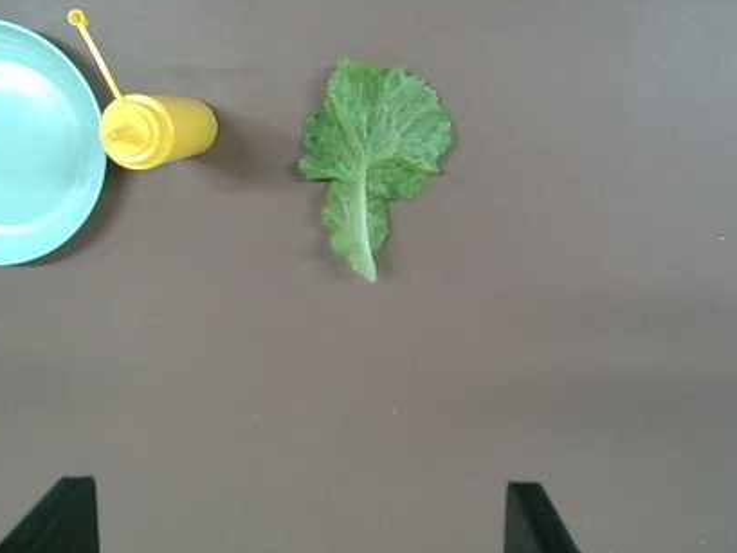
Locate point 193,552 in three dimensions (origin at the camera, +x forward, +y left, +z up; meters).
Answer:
(0.654, 0.163, -0.256)

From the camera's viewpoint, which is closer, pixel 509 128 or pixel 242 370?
pixel 509 128

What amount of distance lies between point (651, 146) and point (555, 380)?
8.40 inches

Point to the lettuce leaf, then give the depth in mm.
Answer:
(372, 154), 557 mm

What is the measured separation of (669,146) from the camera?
1.868 ft

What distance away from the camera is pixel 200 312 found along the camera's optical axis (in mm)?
604

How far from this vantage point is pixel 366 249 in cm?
56.2

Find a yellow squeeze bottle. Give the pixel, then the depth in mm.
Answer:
(163, 130), 431 mm

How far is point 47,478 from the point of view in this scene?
63.9 cm

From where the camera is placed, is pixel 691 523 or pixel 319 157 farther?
pixel 691 523

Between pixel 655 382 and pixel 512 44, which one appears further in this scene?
pixel 655 382

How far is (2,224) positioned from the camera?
58.1cm

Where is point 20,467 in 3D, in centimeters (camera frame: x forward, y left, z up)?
(63.7, 31.9, -17.5)

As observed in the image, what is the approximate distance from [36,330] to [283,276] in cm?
22.5

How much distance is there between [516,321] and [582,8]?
0.858 feet

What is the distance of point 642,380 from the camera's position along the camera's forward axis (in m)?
0.614

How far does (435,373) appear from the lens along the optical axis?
614mm

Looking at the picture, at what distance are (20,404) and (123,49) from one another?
1.076 feet

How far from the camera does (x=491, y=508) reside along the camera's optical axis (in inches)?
25.27
